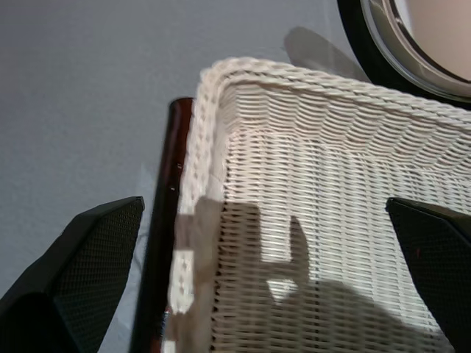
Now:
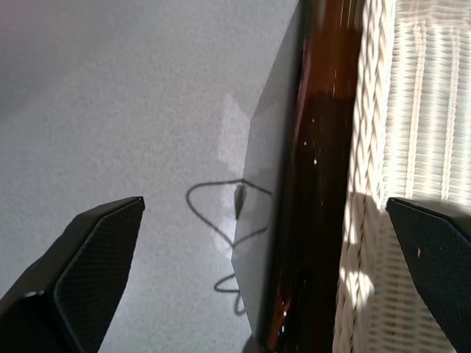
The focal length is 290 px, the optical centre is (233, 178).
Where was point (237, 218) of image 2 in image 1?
hidden
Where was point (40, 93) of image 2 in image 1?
out of view
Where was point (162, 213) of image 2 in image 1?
hidden
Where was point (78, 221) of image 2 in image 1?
on the gripper
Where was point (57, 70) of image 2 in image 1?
out of view
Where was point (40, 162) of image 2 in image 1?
out of view
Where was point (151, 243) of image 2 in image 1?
hidden
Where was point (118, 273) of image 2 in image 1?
on the gripper
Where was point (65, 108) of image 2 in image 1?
out of view
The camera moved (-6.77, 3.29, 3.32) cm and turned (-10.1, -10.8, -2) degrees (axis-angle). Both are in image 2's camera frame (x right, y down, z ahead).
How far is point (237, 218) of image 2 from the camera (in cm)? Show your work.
In image 1: hidden, so can't triangulate
Estimated depth ≈ 58.1 cm
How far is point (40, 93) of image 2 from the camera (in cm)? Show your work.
In image 1: out of view, so can't triangulate
Estimated depth ≈ 67.3 cm
